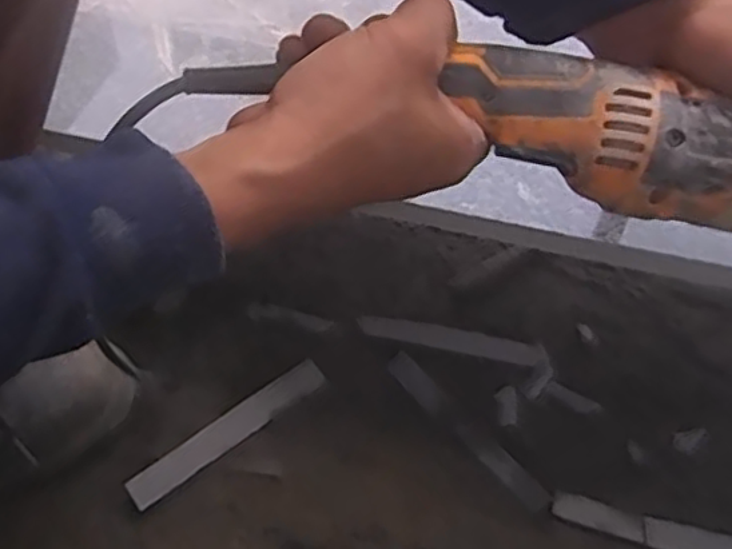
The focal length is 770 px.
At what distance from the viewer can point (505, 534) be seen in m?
0.567

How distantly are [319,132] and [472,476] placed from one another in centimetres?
36.9

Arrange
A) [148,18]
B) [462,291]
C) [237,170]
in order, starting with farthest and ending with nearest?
1. [462,291]
2. [148,18]
3. [237,170]

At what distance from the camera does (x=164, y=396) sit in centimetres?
61.9

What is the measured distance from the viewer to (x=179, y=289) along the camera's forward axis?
0.691 meters

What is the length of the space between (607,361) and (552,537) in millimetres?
167

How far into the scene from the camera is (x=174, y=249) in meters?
0.276

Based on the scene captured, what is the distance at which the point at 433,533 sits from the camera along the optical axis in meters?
0.568

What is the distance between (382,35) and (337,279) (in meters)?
0.410

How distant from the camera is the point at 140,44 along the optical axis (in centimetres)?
60.5

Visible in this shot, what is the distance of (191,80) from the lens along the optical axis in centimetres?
33.7

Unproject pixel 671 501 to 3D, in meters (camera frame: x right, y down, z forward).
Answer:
(0.218, 0.164, 0.578)

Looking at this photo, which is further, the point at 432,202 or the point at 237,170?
the point at 432,202

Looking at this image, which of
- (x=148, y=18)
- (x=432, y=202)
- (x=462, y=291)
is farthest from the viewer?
(x=462, y=291)

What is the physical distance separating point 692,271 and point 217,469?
0.353 meters

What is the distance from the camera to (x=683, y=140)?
0.345 metres

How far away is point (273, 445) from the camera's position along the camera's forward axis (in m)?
0.590

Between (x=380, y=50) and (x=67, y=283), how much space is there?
153 mm

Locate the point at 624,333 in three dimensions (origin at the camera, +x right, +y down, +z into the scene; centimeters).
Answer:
(22.1, 5.1, 68.8)

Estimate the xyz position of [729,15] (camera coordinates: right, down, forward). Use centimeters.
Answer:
(15.3, -11.0, 34.2)

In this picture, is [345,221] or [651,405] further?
[345,221]

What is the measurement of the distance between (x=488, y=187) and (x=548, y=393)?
0.707 feet

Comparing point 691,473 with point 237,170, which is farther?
point 691,473
